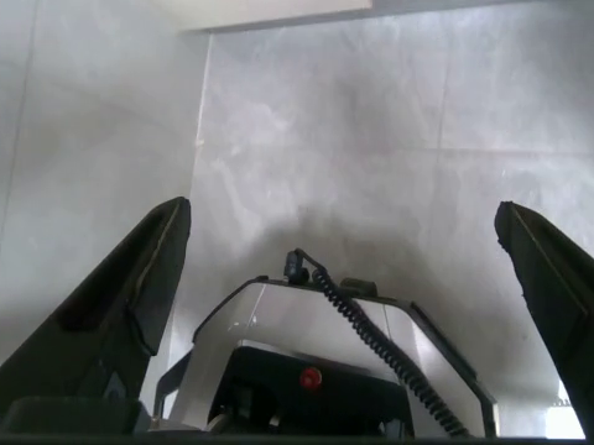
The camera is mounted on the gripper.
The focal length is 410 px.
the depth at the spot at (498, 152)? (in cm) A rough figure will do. Approx. 69 cm.
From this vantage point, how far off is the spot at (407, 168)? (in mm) Approx. 761 mm.
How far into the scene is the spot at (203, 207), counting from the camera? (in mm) Approx. 955 mm.
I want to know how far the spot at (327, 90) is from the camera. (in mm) Approx. 849 mm.
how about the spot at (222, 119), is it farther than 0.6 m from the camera Yes.
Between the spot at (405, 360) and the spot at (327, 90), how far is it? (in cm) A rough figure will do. Approx. 58 cm.
